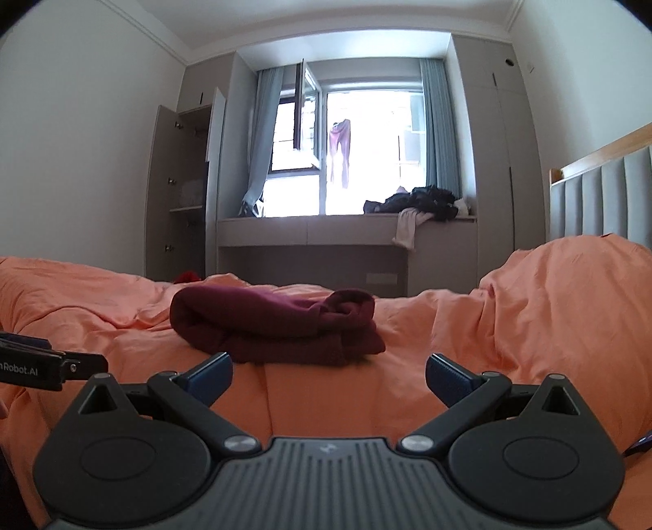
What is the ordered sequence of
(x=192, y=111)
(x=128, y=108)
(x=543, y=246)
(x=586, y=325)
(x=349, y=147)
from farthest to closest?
1. (x=349, y=147)
2. (x=192, y=111)
3. (x=128, y=108)
4. (x=543, y=246)
5. (x=586, y=325)

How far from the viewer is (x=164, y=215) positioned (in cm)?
211.0

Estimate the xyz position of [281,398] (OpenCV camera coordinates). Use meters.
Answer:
(-0.042, 0.103, 0.247)

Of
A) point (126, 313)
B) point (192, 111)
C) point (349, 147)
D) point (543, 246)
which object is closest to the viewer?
point (126, 313)

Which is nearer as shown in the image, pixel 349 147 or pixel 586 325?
pixel 586 325

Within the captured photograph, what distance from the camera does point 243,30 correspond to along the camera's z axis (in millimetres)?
1858

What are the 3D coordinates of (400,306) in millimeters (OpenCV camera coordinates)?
(122, 46, 513)

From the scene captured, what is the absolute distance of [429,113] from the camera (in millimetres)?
2184

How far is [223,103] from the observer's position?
1940mm

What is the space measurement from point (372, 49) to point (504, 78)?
3.759 ft

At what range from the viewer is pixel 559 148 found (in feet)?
4.48

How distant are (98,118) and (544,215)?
3091 mm

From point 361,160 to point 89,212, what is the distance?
229.9 cm

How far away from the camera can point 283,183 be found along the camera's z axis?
2660 mm

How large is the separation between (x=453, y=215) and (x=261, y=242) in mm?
1297

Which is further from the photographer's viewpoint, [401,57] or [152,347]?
[401,57]

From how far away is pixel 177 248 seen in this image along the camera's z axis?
90.38 inches

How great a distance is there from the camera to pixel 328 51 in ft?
6.89

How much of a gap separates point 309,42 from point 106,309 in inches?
99.19

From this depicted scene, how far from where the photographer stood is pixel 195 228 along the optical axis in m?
2.52

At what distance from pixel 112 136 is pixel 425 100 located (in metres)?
2.48

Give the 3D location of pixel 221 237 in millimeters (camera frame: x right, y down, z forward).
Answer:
(-787, -312, 2090)

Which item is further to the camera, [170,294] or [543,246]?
[170,294]
